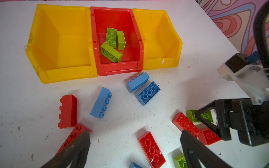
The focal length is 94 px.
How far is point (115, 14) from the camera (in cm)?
28.7
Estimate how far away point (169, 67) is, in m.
0.296
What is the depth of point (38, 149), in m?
0.191
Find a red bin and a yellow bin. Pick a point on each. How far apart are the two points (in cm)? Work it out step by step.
Red bin: at (116, 16), depth ≈ 29.1 cm
Yellow bin: at (48, 48), depth ≈ 23.7 cm
Difference across the image ≈ 19.5 cm
Depth difference = 29.1 - 23.7 = 5.4 cm
Straight-line distance = √(difference across the image² + depth difference²) = √(19.5² + 5.4²) = 20.2 cm
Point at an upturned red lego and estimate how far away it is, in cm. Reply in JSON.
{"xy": [151, 148], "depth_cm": 20.8}
